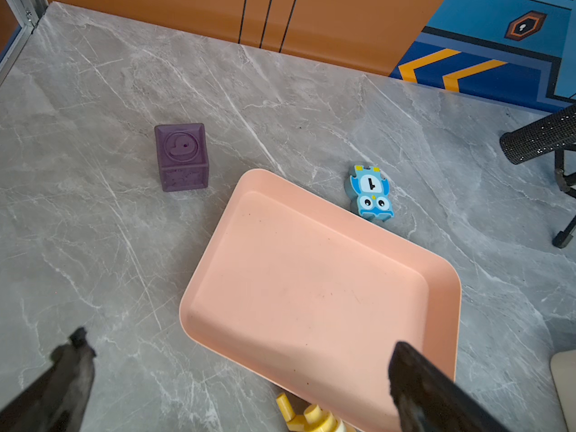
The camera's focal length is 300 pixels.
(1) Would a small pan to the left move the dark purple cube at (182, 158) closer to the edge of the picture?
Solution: No.
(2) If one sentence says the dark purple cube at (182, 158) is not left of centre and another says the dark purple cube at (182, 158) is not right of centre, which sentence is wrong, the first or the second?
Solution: The first.
